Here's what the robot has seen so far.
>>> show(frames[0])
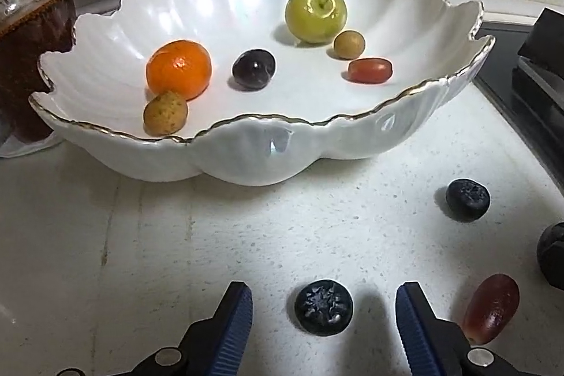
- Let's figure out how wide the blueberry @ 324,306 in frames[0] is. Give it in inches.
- Roughly 0.9 inches.
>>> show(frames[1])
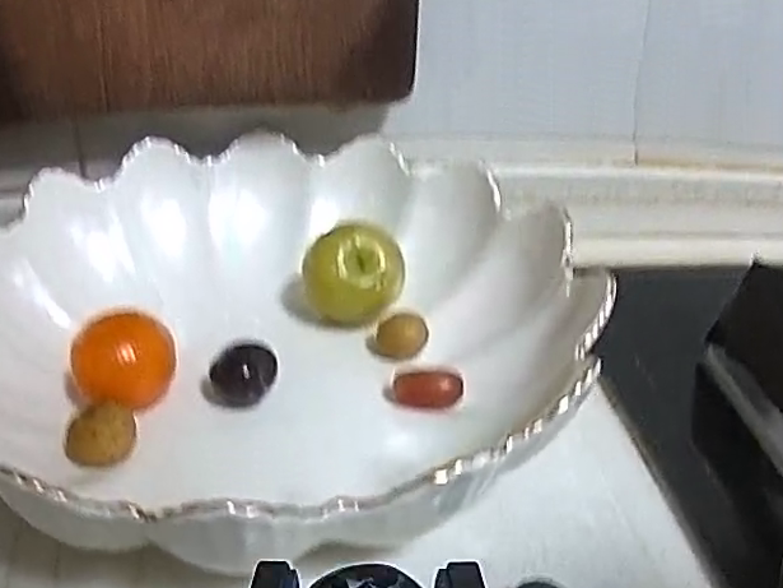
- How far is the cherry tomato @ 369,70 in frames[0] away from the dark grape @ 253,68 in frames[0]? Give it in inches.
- About 2.9 inches apart.
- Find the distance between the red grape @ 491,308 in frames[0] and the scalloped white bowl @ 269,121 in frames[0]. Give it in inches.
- Best guess: 4.2 inches.
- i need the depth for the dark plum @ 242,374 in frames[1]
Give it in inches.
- The dark plum @ 242,374 in frames[1] sits about 12.3 inches away.
